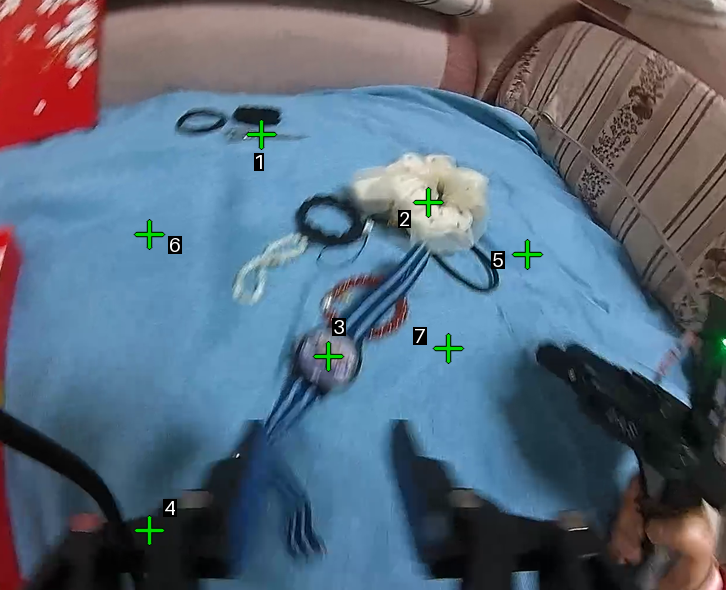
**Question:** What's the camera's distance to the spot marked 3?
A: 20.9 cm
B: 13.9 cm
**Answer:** A

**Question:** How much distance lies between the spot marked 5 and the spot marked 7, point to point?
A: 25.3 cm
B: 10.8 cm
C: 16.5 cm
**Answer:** C

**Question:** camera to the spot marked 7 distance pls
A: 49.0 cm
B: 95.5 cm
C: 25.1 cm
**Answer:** C

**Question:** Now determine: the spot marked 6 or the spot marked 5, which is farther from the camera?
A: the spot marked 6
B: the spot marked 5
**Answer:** B

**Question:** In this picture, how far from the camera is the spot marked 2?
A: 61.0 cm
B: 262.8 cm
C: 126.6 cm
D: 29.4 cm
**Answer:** D

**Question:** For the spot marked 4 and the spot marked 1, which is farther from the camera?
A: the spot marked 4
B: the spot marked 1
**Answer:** B

